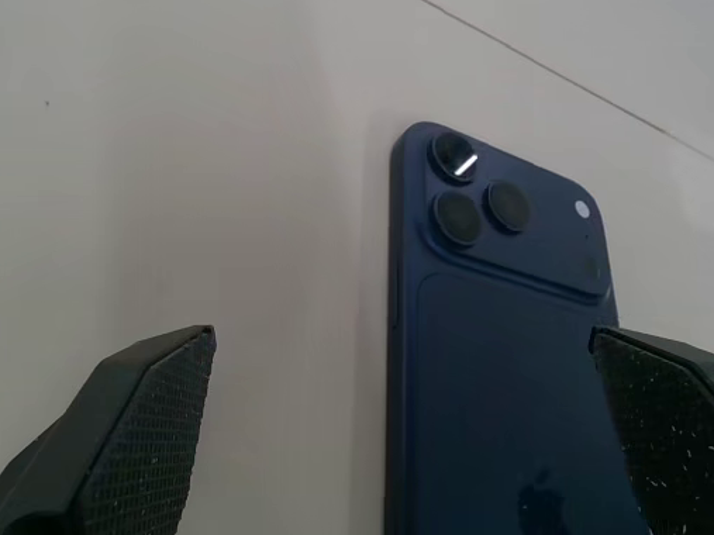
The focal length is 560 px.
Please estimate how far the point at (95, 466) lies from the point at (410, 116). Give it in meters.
They're about 0.142 m apart.
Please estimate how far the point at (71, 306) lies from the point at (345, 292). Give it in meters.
They're about 0.062 m apart.
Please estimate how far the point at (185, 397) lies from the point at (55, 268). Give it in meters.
They're about 0.044 m apart.
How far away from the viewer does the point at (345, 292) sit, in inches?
It's about 5.5 in away.
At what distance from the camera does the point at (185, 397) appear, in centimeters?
8.5 cm from the camera.
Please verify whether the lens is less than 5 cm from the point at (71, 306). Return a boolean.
False
